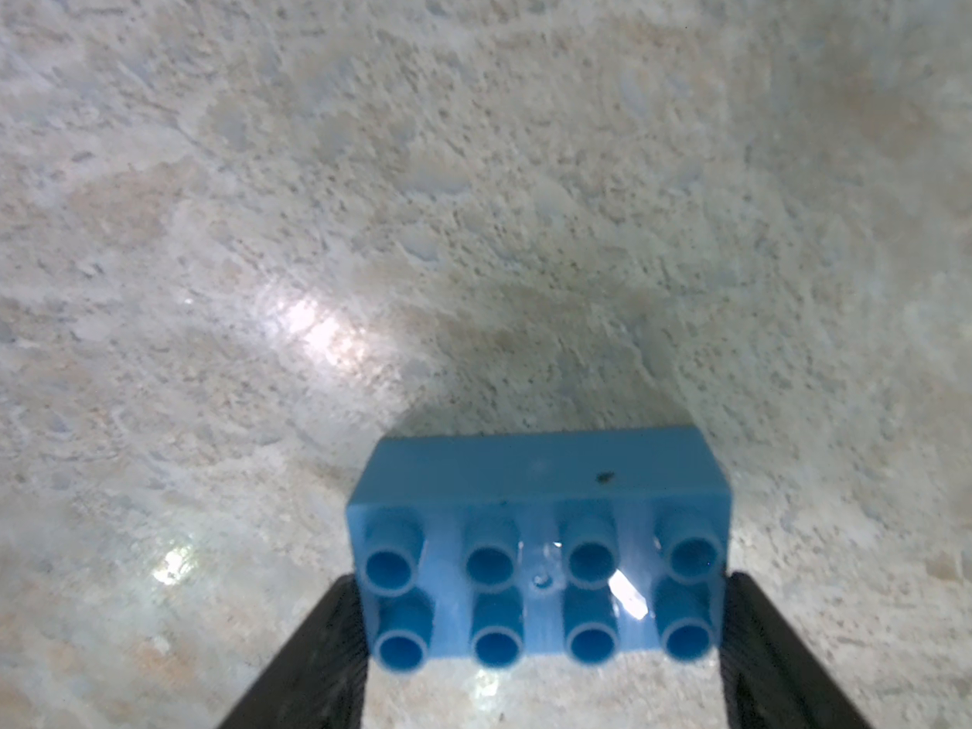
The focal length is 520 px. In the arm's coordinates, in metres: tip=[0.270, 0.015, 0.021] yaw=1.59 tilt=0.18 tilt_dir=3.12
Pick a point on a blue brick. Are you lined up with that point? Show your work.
Blue brick: at (537, 491)
Going straight down, the gripper lands at: (544, 594)
Offset right in the picture ≈ -0.001 m
Offset up in the picture ≈ 0.022 m
Picture right, in the arm's axes = (cos(yaw), sin(yaw)) = (cos(1.59), sin(1.59)) = (-0.019, 1.000)
Picture up, in the arm's axes = (-sin(yaw), cos(yaw)) = (-1.000, -0.019)
Move = offset right × picture right + offset up × picture up = -0.001 × (-0.019, 1.000) + 0.022 × (-1.000, -0.019) = (-0.022, -0.001) m
Target = tip + move = (0.270, 0.015) + (-0.022, -0.001) = (0.248, 0.014) m
Distance to move = √((-0.022)² + (-0.001)²) = 0.022 m
Lined up (within 0.02 m)? 0.022 ≥ 0.02, so no
